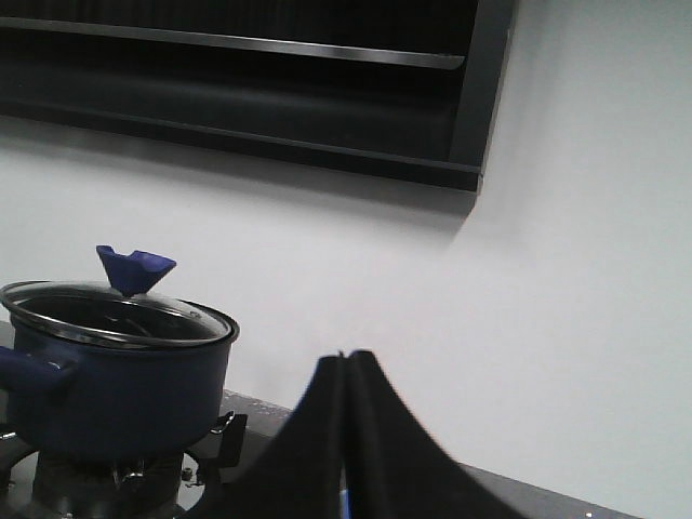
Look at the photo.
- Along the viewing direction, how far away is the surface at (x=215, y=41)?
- Its depth is about 63.0 cm.
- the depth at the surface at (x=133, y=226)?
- The depth is 75.6 cm.
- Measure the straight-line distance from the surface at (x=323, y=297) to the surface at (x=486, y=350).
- ~20.4 cm
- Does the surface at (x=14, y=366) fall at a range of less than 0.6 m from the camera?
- Yes.
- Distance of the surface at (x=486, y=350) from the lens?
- I'd say 60.0 cm.
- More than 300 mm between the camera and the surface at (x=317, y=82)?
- Yes.
